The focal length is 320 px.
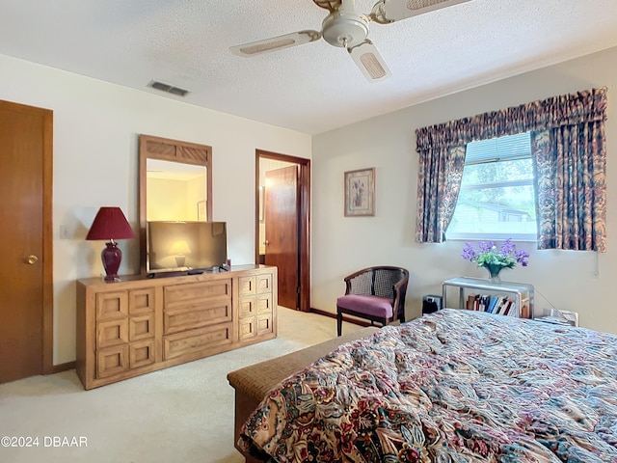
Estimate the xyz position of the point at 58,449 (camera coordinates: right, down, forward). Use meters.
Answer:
(-1.44, 1.25, 1.83)

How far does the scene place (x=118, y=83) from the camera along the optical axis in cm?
311

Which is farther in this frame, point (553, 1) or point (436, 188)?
point (436, 188)

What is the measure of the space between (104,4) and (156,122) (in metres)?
1.45

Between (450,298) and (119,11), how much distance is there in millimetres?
3685

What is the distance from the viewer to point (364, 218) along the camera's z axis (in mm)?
4234

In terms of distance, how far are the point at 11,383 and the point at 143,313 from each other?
3.70 ft

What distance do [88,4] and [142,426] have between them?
2.69 m

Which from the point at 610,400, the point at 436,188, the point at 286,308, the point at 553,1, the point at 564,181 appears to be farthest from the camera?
the point at 286,308

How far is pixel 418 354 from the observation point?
141 cm

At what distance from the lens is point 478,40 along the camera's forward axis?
2396mm

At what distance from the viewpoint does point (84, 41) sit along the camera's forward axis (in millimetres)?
2396

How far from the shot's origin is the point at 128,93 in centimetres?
320

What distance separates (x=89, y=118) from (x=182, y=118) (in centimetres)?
89

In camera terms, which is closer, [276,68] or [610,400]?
[610,400]

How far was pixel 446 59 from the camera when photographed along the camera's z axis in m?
2.66

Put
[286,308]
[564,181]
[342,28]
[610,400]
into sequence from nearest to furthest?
[610,400]
[342,28]
[564,181]
[286,308]

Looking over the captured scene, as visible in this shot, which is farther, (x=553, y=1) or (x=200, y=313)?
(x=200, y=313)

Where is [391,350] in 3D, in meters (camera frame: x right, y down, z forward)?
(0.37, 0.53, 1.40)

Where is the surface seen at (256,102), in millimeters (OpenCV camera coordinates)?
(-580, -1446, 3576)

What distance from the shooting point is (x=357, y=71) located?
2.86 metres

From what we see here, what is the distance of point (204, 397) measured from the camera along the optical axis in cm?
240

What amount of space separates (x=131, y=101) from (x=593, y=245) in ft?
14.3
